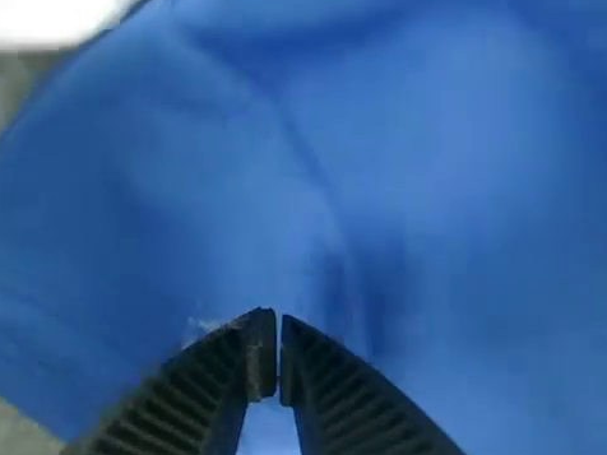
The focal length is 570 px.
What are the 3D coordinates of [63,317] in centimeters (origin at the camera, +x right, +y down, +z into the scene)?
(-6.7, 2.5, 16.3)

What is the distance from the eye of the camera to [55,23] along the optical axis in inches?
4.20

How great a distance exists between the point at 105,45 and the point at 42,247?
57mm

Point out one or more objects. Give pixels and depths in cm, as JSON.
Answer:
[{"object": "blue shirt", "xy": [431, 157], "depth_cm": 14.2}]

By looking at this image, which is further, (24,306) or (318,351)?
(24,306)

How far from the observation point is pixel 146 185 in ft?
0.48

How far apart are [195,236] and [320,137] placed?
1.66 inches

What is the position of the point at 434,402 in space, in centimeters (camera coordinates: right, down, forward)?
(3.9, 5.2, 17.1)

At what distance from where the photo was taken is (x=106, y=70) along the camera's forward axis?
13.5 cm

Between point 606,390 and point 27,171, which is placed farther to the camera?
point 606,390

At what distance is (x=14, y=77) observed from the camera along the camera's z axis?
0.452 ft

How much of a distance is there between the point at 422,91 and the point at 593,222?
5.7 centimetres

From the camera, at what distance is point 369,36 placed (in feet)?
0.43

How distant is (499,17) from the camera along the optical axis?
128 millimetres

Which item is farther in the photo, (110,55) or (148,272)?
(148,272)

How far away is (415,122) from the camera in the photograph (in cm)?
13.9

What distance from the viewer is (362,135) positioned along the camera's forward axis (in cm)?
14.1

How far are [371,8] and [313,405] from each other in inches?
3.35
